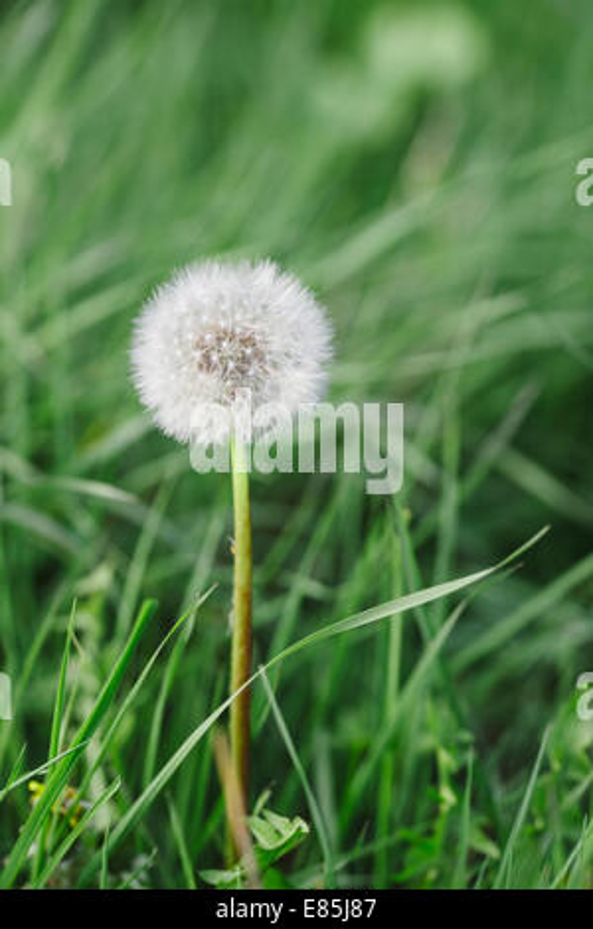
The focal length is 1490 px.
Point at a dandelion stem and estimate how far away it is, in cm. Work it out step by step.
Pixel: (242, 619)
Endpoints: (238, 441), (242, 805)
Apparent size = sqrt((242 - 238)**2 + (805 - 441)**2) = 364 px
Actual size ~ 8.6 cm
Depth = focal length * actual size / apparent size = 1490 * 8.6 / 364 = 35.2 cm
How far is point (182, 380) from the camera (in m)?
0.351
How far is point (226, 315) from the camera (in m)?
0.353
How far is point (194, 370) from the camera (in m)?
0.350
